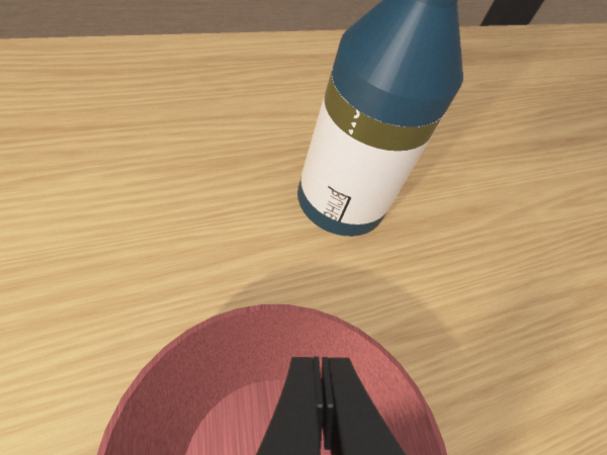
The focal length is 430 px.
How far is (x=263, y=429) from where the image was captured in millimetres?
217

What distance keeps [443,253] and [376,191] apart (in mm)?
83

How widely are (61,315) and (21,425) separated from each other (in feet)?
0.18

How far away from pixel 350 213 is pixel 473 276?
0.10 metres

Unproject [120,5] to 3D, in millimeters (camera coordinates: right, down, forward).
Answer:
(-852, -1036, 1997)

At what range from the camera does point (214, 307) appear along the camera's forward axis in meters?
0.25

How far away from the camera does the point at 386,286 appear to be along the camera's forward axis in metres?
0.28

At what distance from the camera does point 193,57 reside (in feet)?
1.25

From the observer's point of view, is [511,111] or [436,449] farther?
[511,111]

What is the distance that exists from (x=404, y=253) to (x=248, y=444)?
0.525ft

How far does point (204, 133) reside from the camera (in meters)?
0.33

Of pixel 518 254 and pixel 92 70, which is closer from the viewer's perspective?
pixel 518 254

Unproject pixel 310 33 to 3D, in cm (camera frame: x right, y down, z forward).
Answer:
(0.7, -19.8, 44.0)

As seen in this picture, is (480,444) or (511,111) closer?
(480,444)

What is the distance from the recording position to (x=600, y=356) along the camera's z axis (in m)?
0.29

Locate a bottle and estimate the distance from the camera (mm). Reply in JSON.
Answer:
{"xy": [382, 105], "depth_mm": 211}

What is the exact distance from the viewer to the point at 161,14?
6.620 feet

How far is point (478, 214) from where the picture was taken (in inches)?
13.33
